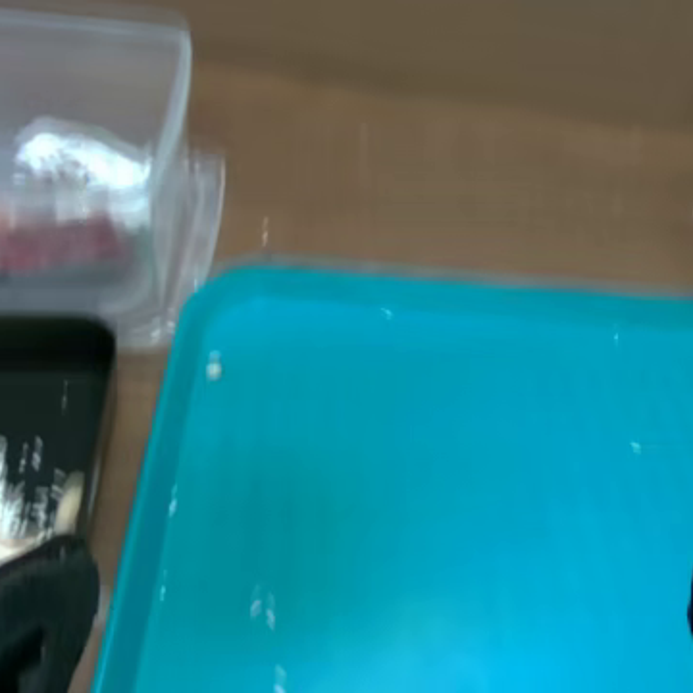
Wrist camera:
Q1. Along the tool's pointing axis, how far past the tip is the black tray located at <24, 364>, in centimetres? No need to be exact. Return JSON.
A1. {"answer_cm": 23}

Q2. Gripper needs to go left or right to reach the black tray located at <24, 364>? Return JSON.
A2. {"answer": "left"}

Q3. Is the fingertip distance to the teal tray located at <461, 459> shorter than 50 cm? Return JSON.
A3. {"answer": true}

